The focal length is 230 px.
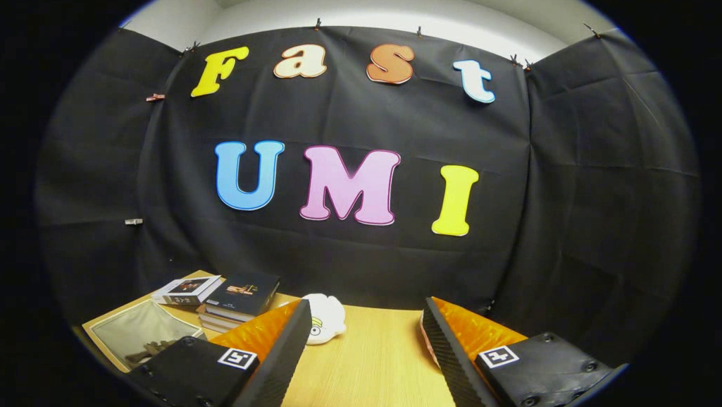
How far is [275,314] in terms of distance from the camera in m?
0.118

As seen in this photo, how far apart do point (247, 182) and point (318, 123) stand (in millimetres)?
378

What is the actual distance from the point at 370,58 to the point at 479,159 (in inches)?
26.54

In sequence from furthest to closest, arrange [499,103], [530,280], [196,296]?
[499,103] → [530,280] → [196,296]

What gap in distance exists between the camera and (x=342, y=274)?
866 mm

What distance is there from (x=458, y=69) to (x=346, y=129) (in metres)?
0.623

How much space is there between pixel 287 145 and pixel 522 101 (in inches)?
44.37

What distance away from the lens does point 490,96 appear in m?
0.833

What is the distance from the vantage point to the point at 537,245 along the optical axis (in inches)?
29.88

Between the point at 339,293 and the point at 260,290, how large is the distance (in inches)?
14.50

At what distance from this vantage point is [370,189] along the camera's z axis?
84.3 centimetres

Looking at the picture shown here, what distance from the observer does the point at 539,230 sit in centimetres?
77.1

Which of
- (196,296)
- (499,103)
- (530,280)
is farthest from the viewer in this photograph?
(499,103)

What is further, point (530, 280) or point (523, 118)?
point (523, 118)

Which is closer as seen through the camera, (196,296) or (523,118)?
(196,296)

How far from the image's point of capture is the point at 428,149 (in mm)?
838

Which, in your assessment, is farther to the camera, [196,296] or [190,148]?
[190,148]

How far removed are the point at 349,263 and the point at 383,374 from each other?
1.683 feet

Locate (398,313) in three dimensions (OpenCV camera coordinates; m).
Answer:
(0.125, 0.436, 0.710)

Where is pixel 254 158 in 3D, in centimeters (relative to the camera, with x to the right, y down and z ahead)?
(-42.0, -20.4, 82.9)

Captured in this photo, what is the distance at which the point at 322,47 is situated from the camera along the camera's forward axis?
0.789 meters

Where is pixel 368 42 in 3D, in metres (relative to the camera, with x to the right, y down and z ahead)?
(0.019, -0.826, 0.793)

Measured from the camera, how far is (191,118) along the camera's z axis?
78.9cm
